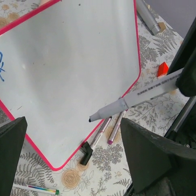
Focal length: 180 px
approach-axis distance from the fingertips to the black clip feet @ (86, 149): 8.4 cm
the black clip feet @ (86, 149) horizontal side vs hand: Right
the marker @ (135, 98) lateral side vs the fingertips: Right
